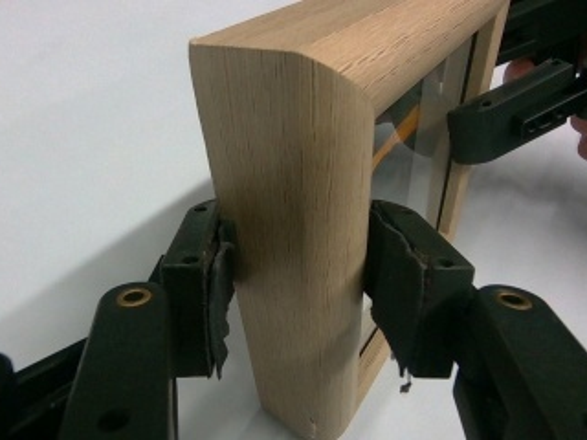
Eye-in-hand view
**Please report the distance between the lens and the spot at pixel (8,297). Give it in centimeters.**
13.8cm from the camera.

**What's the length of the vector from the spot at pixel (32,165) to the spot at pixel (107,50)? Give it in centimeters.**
approx 11.3cm

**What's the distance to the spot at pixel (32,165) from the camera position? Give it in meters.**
It's about 0.177m away.

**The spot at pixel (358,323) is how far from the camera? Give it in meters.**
It's about 0.094m away.

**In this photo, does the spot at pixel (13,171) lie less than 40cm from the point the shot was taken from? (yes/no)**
yes

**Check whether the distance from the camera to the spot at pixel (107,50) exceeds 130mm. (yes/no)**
yes

